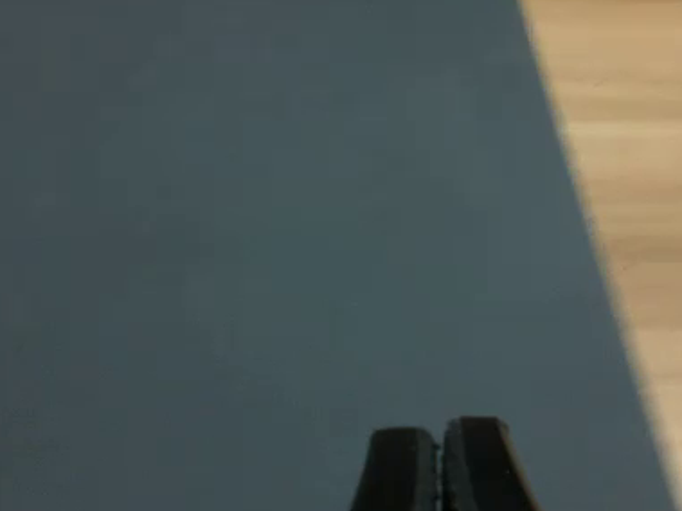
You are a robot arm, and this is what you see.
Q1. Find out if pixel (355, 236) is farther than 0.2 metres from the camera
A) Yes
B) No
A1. A) Yes

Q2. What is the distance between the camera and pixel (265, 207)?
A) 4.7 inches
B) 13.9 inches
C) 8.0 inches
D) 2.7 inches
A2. B) 13.9 inches

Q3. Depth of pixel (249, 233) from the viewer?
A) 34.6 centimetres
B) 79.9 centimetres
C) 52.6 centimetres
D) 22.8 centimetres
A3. A) 34.6 centimetres

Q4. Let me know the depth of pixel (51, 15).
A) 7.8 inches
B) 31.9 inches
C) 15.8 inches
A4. C) 15.8 inches

